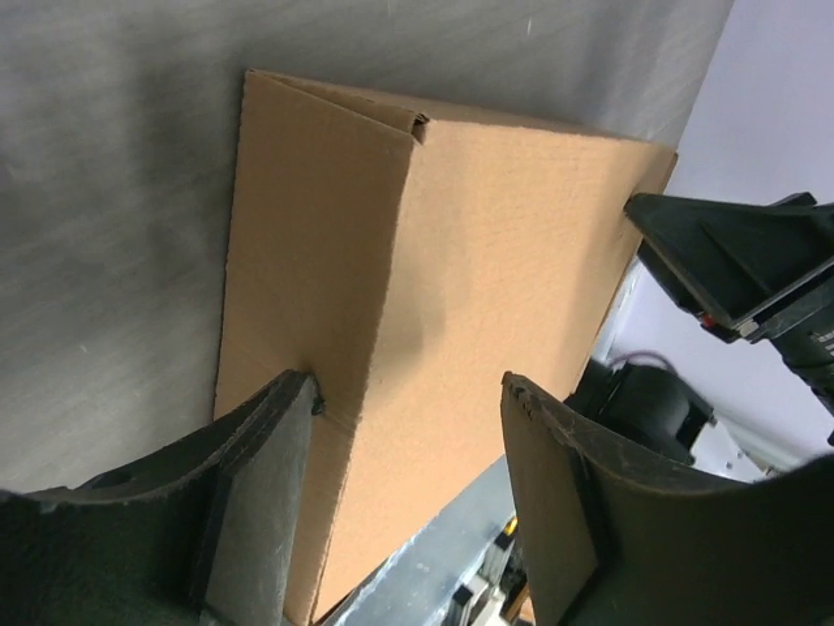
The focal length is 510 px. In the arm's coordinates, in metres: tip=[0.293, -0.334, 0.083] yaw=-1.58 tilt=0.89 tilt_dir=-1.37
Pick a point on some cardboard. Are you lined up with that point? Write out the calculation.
Cardboard: pixel (426, 248)
Spot straight below the gripper: (400, 375)
Offset right in the picture ≈ 0.011 m
Offset up in the picture ≈ 0.039 m
Picture right, in the arm's axes = (cos(yaw), sin(yaw)) = (cos(-1.58), sin(-1.58)) = (-0.009, -1.000)
Picture up, in the arm's axes = (-sin(yaw), cos(yaw)) = (1.000, -0.009)
Move = offset right × picture right + offset up × picture up = 0.011 × (-0.009, -1.000) + 0.039 × (1.000, -0.009) = (0.039, -0.011) m
Goal = tip + move = (0.293, -0.334) + (0.039, -0.011) = (0.332, -0.345) m
Length of the move = √(0.039² + (-0.011)²) = 0.041 m
Lined up (within 0.02 m)? 0.041 ≥ 0.02, so no
